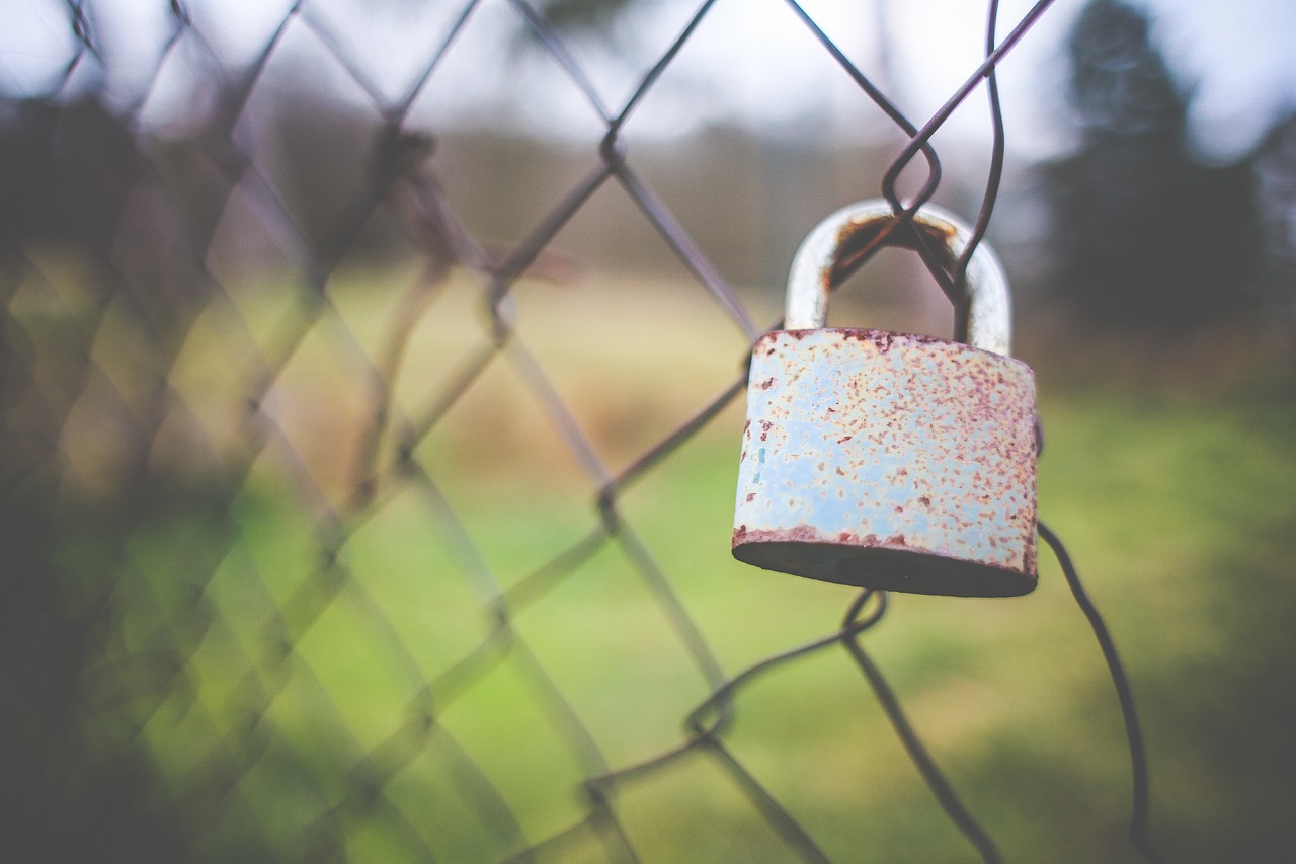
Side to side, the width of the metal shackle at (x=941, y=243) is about 3.7 centimeters.
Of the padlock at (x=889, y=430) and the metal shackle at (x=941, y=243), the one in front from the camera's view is the padlock.
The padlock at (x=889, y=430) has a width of 4.3 centimeters.
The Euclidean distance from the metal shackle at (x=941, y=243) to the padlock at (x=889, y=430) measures 4.5 centimeters.
